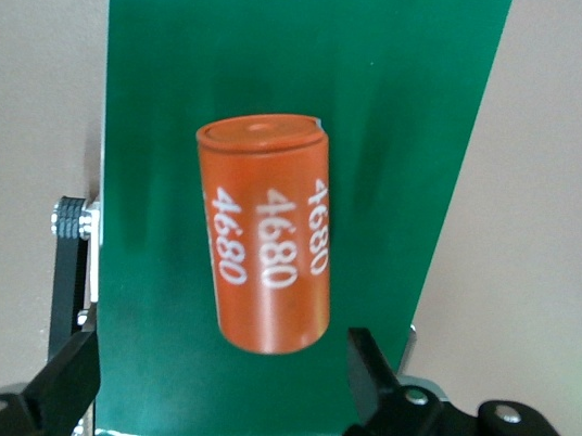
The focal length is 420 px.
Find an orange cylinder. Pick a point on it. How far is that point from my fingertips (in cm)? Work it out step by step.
Where the fingertips would meet: at (225, 339), depth ≈ 16.4 cm
Orange cylinder: at (265, 230), depth ≈ 13.5 cm
Forward = object depth - fingertip depth = 13.5 - 16.4 = -2.9 cm
Right of the fingertips ≈ 1.5 cm
Down from the fingertips ≈ -4.6 cm
Straight-line distance = √(forward² + right² + down²) = √((-2.9)² + 1.5² + (-4.6)²) = 5.6 cm
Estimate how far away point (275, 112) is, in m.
0.163
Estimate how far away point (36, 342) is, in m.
0.266
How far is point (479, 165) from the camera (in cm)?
26.2
